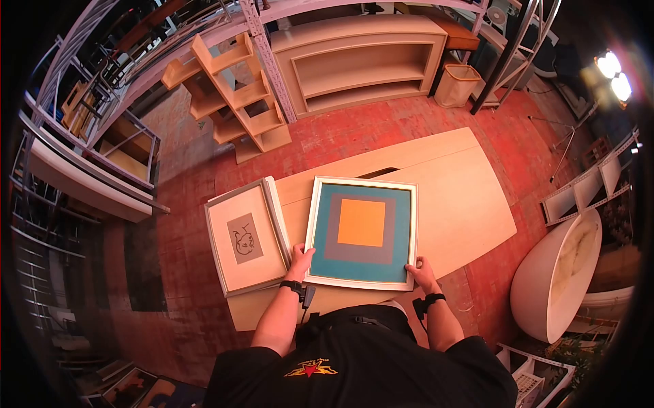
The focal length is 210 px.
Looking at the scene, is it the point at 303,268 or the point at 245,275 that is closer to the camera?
the point at 303,268

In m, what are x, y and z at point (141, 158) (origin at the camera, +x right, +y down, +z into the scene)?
(-2.520, -0.538, 1.979)

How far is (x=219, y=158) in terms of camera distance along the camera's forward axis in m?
1.880

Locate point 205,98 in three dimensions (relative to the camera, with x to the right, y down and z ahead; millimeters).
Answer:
(-838, -691, 1165)

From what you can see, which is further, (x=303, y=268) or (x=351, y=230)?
(x=351, y=230)

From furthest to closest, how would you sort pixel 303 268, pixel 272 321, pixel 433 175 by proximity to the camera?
pixel 433 175 > pixel 303 268 > pixel 272 321

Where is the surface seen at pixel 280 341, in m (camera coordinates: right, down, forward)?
(-0.097, 0.301, 0.357)

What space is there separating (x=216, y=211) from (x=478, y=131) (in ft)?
7.422

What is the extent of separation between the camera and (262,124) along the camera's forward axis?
163.0 centimetres

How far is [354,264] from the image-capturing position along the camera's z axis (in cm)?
70.0

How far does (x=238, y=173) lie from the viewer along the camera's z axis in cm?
181.2

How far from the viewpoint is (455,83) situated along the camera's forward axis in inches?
54.72

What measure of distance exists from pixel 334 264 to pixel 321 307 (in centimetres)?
16.0

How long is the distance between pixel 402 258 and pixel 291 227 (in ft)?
1.372

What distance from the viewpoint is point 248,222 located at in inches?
30.11

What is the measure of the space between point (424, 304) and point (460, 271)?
1.087 m

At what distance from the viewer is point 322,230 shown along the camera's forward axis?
0.751 meters

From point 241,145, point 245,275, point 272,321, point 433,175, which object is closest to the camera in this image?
point 272,321

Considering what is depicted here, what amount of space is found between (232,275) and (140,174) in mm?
2442

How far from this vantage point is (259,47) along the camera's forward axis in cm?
104.7

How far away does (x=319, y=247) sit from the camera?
2.413 ft

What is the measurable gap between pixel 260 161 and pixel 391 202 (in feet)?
4.577
